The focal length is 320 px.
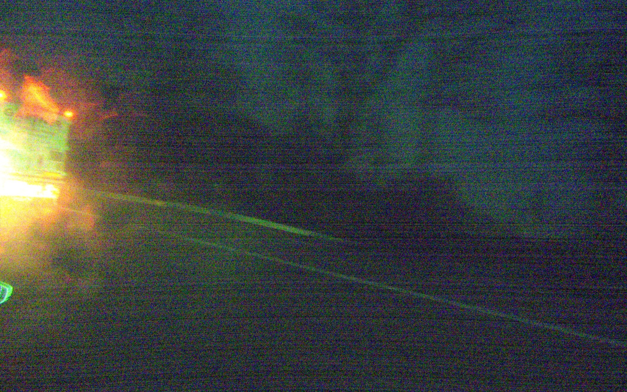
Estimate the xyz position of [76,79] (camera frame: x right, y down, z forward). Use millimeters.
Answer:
(-9559, -4809, 12909)

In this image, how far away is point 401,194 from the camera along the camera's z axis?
2262 centimetres

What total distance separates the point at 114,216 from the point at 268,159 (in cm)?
1377

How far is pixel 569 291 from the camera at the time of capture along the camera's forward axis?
12101 mm

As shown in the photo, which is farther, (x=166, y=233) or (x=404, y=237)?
(x=404, y=237)

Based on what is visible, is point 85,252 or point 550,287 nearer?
point 85,252

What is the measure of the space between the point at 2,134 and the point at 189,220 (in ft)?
27.6

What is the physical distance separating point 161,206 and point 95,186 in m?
4.68

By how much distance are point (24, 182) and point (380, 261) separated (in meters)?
13.1

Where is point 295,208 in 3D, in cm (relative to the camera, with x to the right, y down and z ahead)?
(-156, 32, 2557)

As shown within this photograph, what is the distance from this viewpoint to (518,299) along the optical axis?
7.34 m

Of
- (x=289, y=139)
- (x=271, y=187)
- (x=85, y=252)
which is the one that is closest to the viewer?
(x=85, y=252)

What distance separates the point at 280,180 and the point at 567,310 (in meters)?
20.3

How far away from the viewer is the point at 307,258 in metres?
8.85

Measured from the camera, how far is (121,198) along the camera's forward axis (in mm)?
18449

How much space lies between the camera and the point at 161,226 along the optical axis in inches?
445

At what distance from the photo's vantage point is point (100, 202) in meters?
13.9

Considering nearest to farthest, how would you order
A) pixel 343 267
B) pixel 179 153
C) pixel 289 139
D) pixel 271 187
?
pixel 343 267, pixel 289 139, pixel 271 187, pixel 179 153

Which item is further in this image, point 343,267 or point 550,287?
point 550,287

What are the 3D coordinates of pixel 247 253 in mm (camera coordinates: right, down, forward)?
(-1818, 1275, 8709)

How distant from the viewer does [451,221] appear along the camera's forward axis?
69.4 ft

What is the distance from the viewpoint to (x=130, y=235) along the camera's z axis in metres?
9.13

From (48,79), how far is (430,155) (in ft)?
86.2
